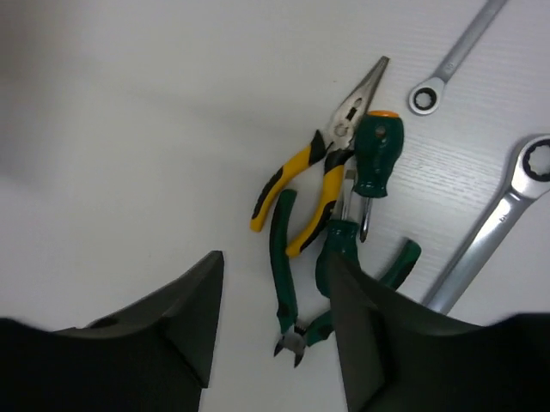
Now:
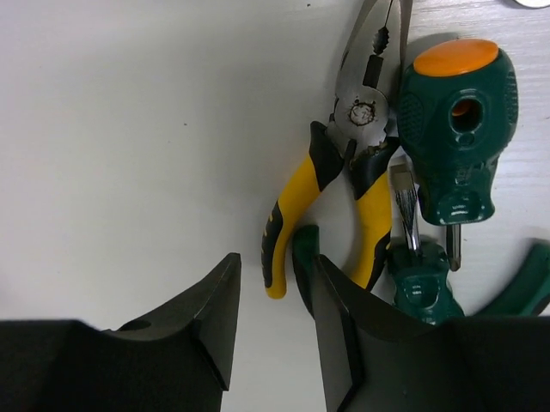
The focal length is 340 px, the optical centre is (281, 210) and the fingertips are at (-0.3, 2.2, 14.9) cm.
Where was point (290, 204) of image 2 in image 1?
[289, 168]
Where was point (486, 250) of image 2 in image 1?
[382, 238]
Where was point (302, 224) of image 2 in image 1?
[289, 185]
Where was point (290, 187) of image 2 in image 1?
[293, 160]
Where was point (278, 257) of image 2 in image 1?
[268, 199]
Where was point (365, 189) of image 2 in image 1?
[331, 168]
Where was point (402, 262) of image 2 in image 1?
[336, 218]
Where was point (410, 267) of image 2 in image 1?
[339, 220]
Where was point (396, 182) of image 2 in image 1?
[347, 176]
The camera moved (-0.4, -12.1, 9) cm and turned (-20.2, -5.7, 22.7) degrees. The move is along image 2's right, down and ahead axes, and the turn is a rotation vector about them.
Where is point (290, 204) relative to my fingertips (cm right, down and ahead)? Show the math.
Match in image 1: (289, 168)
Lens distortion: small
Without the rotation = (289, 168) rotated by (20.2, 5.7, -22.7) degrees = (281, 31)
Parallax in y = 31 - 204 = -173 px
Pixels from centre = 31 - 210 = -179 px
Depth = (focal length × move down - pixels from centre × move ahead) / parallax = (340 × (-12.1) - (-179) × 9) / (-173) = (-4114 - (-1611)) / (-173) = -2503 / (-173) = 14.5 cm
Right of the camera = (x - centre x) × depth / focal length = (290 - 281) × 14.5 / 340 = 0.4 cm
Down from the camera = (y - centre y) × depth / focal length = (204 - 210) × 14.5 / 340 = -0.3 cm
From the fingertips = (right, down, depth) - fingertips = (0.4, -0.3, 14.5) - (-0.3, 2.2, 14.9) = (0.7, -2.5, -0.4) cm
Between the fingers? no
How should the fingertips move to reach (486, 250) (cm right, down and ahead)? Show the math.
Match in image 1: (382, 238)
Lens distortion: small
Without the rotation = (382, 238) rotated by (20.2, 5.7, -22.7) degrees = (405, 64)
Parallax in y = 64 - 250 = -186 px
Pixels from centre = 64 - 210 = -146 px
Depth = (focal length × move down - pixels from centre × move ahead) / parallax = (340 × (-12.1) - (-146) × 9) / (-186) = (-4114 - (-1314)) / (-186) = -2800 / (-186) = 15.1 cm
Right of the camera ≈ 9.3 cm
Down from the camera ≈ 1.8 cm
From the fingertips = (right, down, depth) - fingertips = (9.3, 1.8, 15.1) - (-0.3, 2.2, 14.9) = (9.6, -0.4, 0.2) cm
Between the fingers? no
